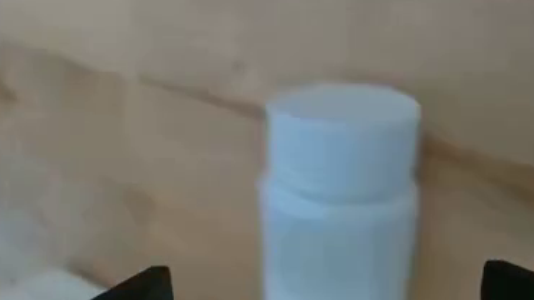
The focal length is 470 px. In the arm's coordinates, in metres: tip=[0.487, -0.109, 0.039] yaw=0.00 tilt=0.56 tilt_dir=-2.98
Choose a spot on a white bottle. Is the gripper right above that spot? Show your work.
White bottle: at (339, 227)
Spot straight below the gripper: (323, 278)
Error right in the image ≈ 0.005 m
Error up in the image ≈ 0.016 m
Image right, in the arm's axes = (cos(yaw), sin(yaw)) = (cos(0.00), sin(0.00)) = (1.000, 0.000)
Image up, in the arm's axes = (-sin(yaw), cos(yaw)) = (0.000, 1.000)
Move = error right · image right + error up · image up = 0.005 · (1.000, 0.000) + 0.016 · (0.000, 1.000) = (0.005, 0.016) m
Goal = tip + move = (0.487, -0.109) + (0.005, 0.016) = (0.492, -0.093) m
Distance to move = √(0.005² + 0.016²) = 0.017 m
Lined up (within 0.02 m)? 0.017 < 0.02, so yes
